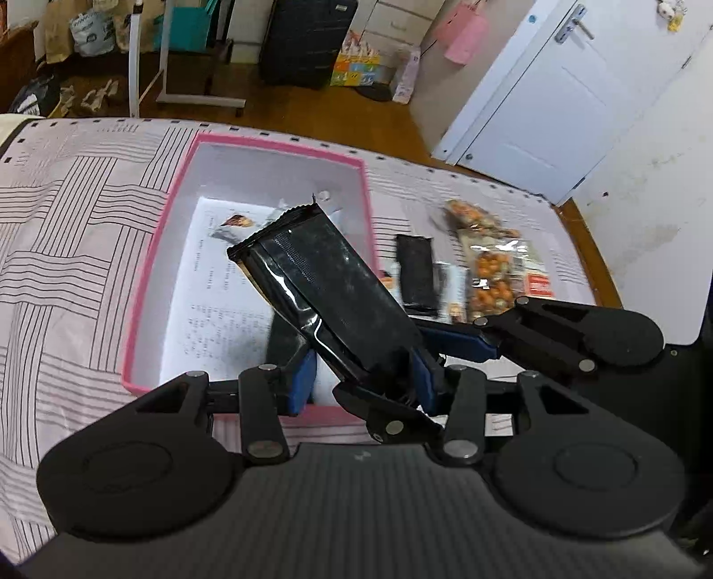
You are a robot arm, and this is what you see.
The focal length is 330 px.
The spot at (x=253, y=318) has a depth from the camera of 35.1 cm.
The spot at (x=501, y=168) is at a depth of 156.3 cm.
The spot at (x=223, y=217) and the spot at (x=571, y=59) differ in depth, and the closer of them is the spot at (x=223, y=217).
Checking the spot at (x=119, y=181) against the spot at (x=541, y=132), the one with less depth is the spot at (x=119, y=181).
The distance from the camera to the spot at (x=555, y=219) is 73.6 cm.
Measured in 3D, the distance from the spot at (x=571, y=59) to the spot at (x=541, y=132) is 43.2 cm.
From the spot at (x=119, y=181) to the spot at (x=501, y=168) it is 166.4 cm.
